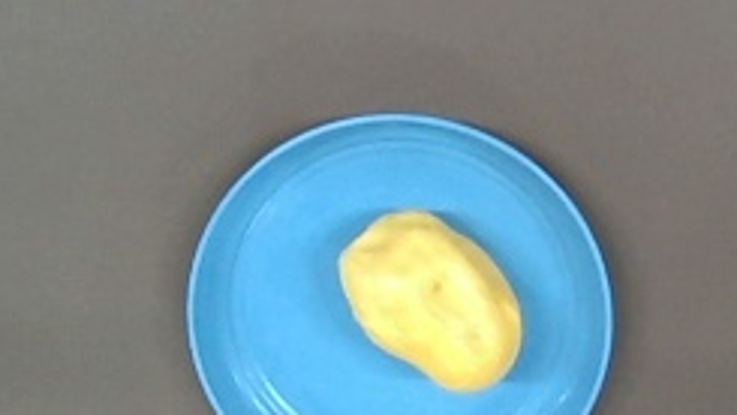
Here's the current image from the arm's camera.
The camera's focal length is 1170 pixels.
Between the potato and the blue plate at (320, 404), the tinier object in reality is the potato.
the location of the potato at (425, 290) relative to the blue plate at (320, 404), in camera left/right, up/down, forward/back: 5.5 cm to the right, 6.1 cm up and 6.9 cm back
